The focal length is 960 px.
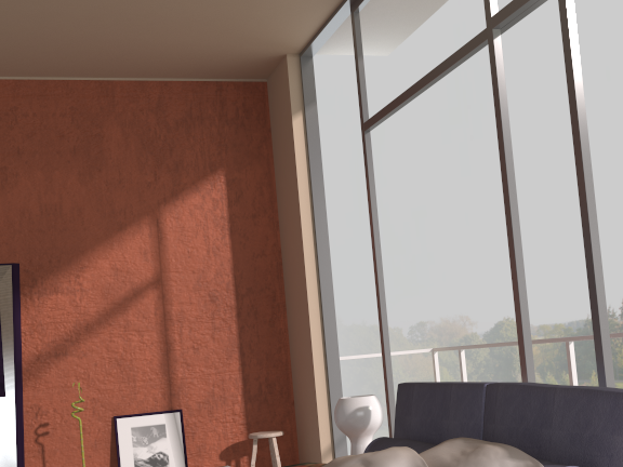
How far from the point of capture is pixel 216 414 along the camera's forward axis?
22.0 feet

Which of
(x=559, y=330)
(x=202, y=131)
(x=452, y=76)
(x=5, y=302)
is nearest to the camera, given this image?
(x=5, y=302)

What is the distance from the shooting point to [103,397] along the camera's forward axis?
650cm

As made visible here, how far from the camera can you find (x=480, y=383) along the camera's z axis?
3.29 meters

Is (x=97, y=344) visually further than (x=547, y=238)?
No

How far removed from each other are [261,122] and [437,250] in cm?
1688

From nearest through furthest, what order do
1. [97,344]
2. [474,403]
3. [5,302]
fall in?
[474,403] < [5,302] < [97,344]

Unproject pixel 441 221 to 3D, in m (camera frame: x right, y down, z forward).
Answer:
(3.22, -0.31, 23.59)

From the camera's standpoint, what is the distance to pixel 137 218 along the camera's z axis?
6.75 metres

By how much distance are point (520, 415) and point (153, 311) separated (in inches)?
162

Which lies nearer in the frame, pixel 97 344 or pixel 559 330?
pixel 97 344

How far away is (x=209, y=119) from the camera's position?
699 cm

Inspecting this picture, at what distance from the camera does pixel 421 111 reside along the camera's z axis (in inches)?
947

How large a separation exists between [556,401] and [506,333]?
2041 cm

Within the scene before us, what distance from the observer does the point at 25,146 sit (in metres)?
6.61

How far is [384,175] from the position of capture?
2429 cm

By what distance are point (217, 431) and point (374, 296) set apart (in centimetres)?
1758

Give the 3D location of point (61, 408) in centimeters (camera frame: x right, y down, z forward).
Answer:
(-166, 116, 642)

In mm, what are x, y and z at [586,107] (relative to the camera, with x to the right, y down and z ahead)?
(6462, -2957, 22417)

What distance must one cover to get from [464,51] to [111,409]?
3.60 m

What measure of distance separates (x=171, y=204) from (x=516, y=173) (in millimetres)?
17217

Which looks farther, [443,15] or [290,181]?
[443,15]

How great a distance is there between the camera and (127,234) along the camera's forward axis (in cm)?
671
